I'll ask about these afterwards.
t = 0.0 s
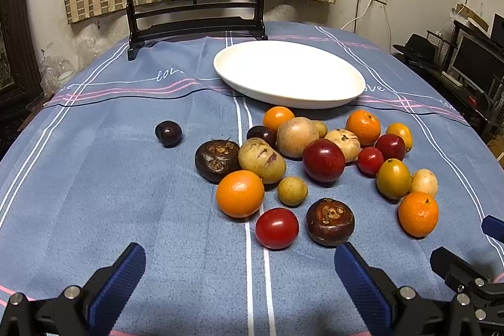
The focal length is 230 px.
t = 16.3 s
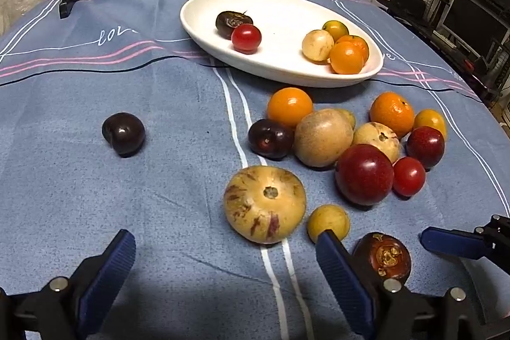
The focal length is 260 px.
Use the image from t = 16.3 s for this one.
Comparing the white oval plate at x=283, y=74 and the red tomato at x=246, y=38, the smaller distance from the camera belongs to the white oval plate.
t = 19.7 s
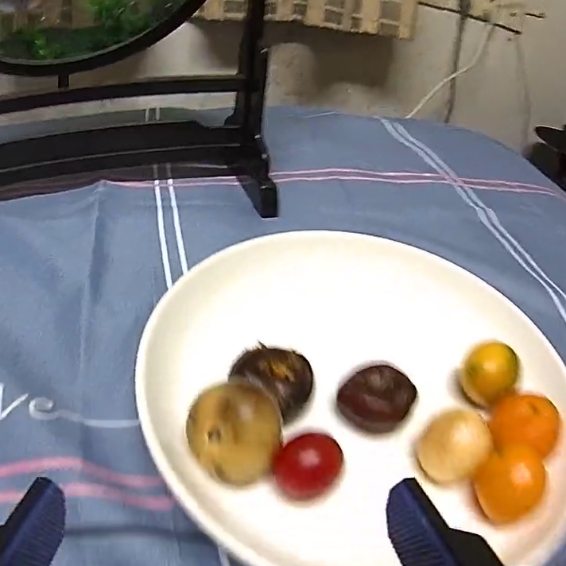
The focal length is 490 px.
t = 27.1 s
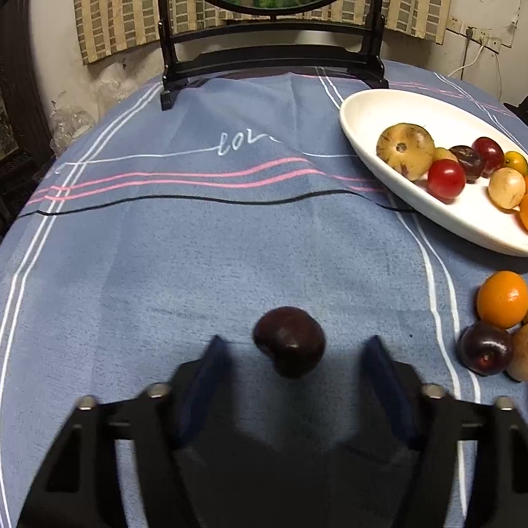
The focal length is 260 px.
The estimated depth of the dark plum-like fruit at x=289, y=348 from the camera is 101 mm.
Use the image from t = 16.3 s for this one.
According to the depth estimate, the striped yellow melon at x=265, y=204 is 128 mm from the camera.
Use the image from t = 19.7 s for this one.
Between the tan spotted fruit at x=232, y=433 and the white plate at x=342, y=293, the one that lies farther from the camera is the white plate.
